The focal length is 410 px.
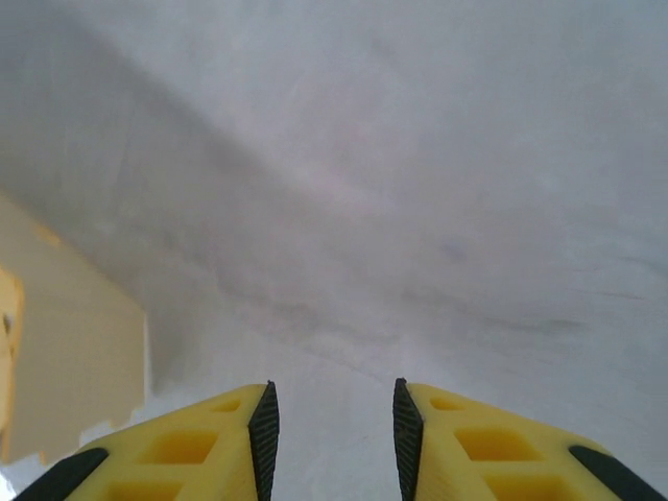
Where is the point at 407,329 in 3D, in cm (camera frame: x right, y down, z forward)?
(3.9, 3.9, 20.4)

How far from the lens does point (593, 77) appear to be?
9.51 inches

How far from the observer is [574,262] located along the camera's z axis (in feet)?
0.721

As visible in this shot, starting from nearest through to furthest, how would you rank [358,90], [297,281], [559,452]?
[559,452] → [297,281] → [358,90]

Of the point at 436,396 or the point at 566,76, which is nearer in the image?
the point at 436,396

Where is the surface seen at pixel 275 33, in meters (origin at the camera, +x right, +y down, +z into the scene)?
(-0.030, -0.120, 0.225)

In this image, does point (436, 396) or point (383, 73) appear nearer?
point (436, 396)

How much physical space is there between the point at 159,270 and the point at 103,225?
0.035 metres

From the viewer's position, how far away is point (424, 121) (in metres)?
0.225

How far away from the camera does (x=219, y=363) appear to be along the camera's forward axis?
19.2cm

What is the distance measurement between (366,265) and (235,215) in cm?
7.1

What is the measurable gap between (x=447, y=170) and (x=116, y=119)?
0.572ft

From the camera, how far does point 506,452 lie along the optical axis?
69 mm

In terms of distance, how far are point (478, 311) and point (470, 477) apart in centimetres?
16.4

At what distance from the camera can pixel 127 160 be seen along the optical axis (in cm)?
20.4

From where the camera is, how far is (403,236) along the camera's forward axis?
0.696ft

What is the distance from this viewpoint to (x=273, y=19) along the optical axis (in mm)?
226
